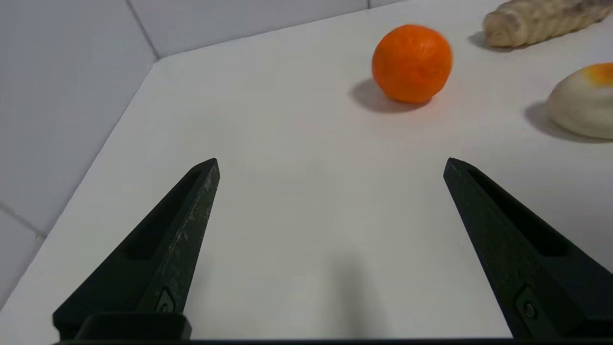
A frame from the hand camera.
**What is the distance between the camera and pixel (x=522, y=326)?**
About 7.8cm

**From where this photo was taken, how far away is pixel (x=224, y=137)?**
About 35.6cm

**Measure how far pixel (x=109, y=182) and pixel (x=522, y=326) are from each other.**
About 38.0cm

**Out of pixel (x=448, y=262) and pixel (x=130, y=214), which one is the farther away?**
Pixel (x=130, y=214)

